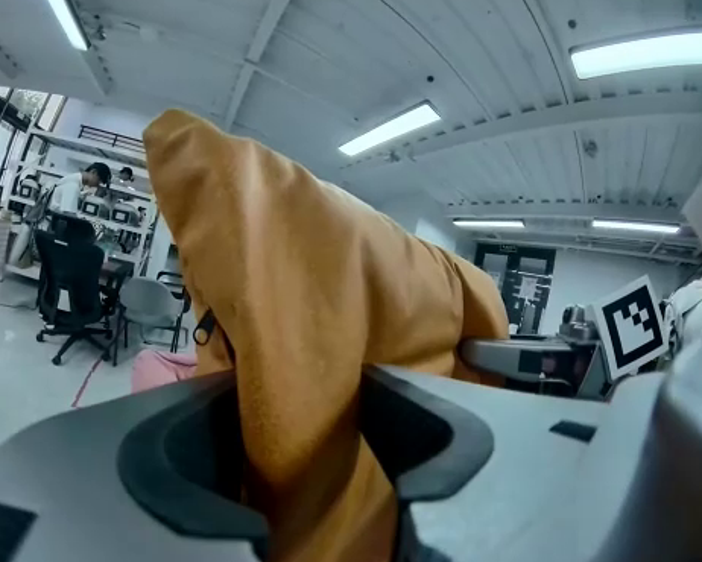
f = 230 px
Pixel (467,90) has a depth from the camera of 1.5m.
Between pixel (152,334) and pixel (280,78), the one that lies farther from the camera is pixel (152,334).
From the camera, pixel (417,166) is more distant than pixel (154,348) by 1.4m.
